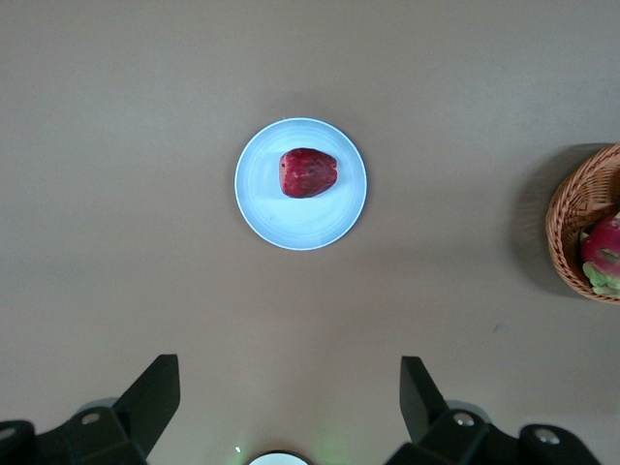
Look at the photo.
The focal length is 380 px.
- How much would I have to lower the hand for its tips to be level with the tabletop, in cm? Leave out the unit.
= 44.7
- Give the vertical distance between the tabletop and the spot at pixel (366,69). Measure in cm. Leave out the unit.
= 0.0
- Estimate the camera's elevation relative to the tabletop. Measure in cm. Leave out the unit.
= 59.3
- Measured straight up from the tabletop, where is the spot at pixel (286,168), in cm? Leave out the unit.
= 7.7
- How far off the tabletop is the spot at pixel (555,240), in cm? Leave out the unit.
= 6.5
